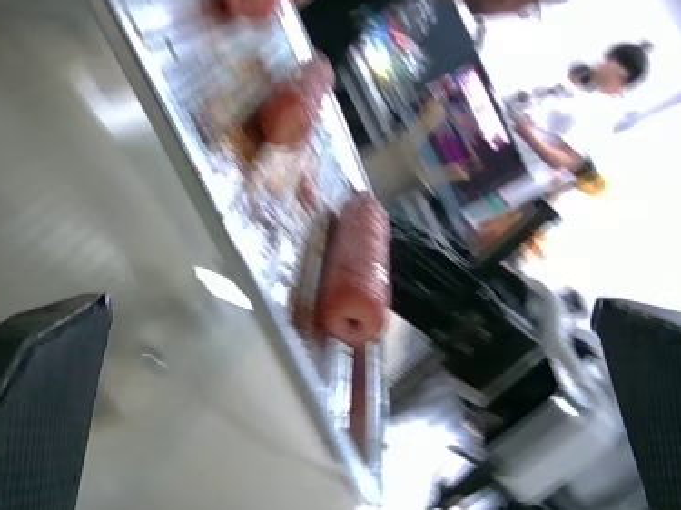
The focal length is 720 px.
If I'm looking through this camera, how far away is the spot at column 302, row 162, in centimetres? Roughly 28.1 centimetres.
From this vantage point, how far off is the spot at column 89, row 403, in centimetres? Roughly 9.4 centimetres.
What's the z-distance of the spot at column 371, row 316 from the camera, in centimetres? Roughly 23.3 centimetres.
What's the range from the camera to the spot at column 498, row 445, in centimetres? Roughly 30.0 centimetres.
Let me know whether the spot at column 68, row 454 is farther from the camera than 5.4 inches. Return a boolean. False
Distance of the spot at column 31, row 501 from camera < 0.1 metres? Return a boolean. True
